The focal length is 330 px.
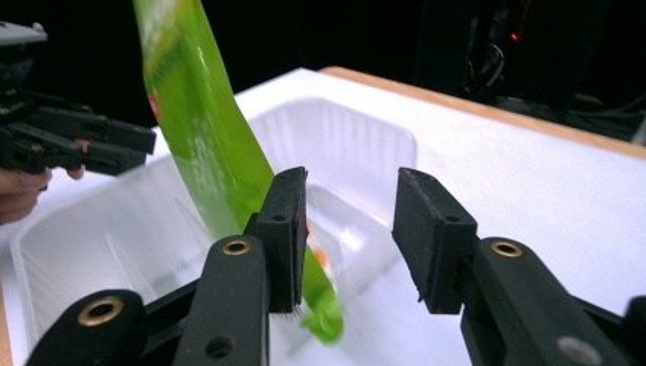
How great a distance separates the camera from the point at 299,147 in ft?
1.029

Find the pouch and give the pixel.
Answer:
[220, 160]

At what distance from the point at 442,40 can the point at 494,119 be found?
1.085 meters

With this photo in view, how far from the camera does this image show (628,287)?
22.1cm

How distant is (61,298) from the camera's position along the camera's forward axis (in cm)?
20.7

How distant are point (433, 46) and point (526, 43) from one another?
60.7cm

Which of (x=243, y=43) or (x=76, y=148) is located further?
(x=243, y=43)

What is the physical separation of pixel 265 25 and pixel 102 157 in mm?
1114

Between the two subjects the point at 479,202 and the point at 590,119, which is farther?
the point at 590,119

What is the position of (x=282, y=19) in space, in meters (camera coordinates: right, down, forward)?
(-0.151, -0.619, 1.249)

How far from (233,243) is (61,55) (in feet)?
3.414

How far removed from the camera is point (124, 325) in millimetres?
53

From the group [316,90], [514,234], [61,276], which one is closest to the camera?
[61,276]

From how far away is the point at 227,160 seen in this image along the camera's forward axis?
0.139 meters

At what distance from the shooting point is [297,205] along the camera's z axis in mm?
84

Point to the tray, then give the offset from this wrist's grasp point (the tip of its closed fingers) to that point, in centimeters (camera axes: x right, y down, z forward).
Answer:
(358, 144), offset (2.1, -3.8, 16.2)

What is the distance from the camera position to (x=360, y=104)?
0.480m

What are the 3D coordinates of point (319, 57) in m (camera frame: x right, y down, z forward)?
(-0.014, -0.548, 1.446)

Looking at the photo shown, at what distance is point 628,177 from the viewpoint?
0.303 metres
